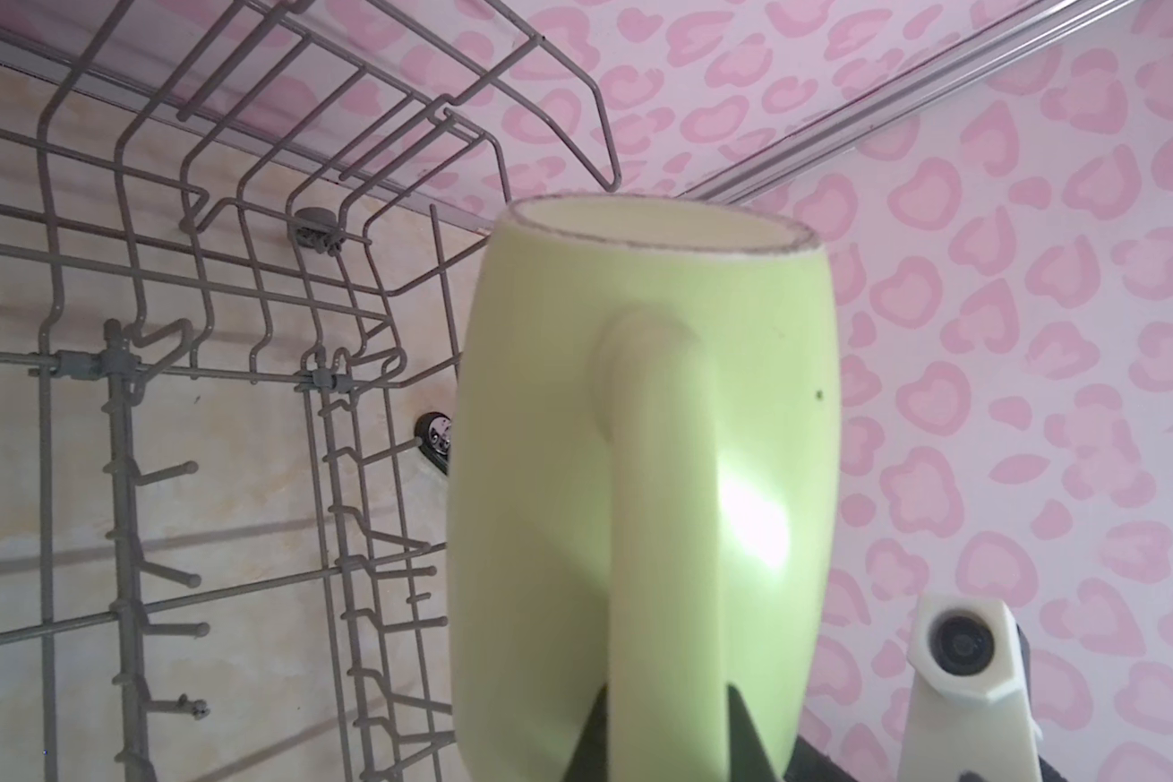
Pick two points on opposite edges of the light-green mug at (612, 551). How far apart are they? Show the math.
Physical span ≈ 6.6 cm
Opposite edges: (448, 537), (827, 571)
Span in the image = √((827 - 448)² + (571 - 537)²) = 381 px
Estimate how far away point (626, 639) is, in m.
0.072
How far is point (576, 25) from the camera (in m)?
0.453
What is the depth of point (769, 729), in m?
0.102
